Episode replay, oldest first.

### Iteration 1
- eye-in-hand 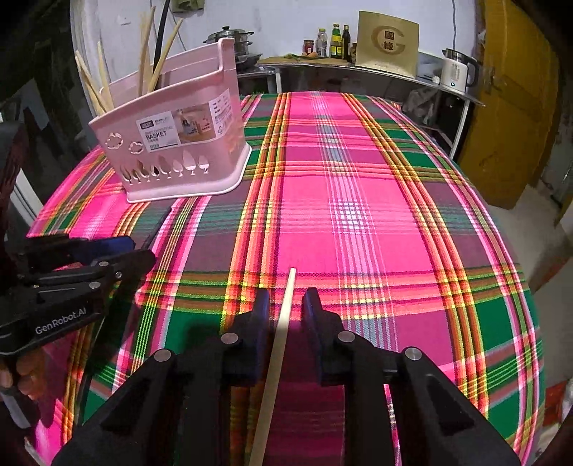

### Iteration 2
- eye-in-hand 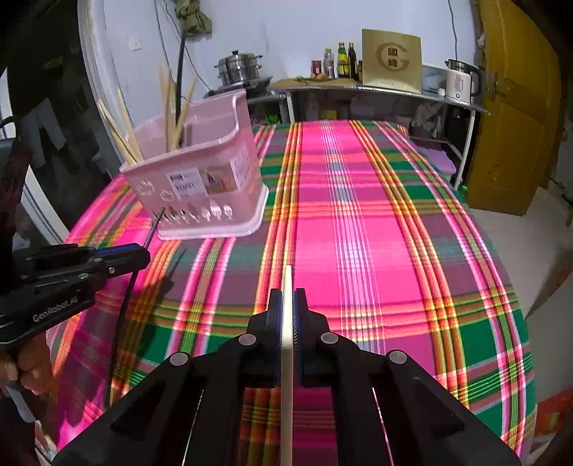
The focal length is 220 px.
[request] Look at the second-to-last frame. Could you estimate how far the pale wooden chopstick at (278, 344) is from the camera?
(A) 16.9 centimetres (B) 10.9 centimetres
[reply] (B) 10.9 centimetres
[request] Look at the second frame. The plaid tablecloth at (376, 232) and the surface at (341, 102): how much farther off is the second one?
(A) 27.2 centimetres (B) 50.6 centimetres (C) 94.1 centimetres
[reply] (C) 94.1 centimetres
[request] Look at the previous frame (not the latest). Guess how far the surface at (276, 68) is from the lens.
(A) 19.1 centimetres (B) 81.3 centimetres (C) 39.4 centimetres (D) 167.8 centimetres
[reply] (B) 81.3 centimetres
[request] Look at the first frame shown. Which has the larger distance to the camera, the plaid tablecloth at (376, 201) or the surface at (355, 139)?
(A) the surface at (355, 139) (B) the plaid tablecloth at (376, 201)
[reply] (A) the surface at (355, 139)
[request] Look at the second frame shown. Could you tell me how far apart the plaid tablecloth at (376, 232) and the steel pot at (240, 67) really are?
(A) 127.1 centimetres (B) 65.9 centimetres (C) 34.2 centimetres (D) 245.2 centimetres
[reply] (A) 127.1 centimetres
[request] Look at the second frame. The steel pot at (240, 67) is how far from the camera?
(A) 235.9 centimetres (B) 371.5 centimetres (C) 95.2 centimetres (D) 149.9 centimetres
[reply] (C) 95.2 centimetres
